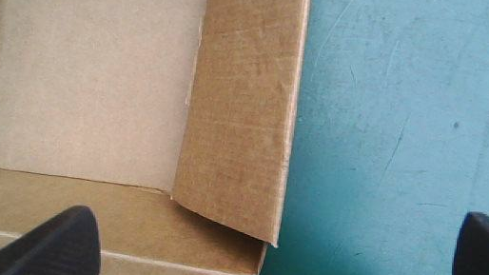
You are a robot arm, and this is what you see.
Looking down the gripper's axis, the fingertips are behind the box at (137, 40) by 22.5 cm.
The alignment correction needed for the box in the tool frame is 9.7 cm to the left and 0.8 cm up.
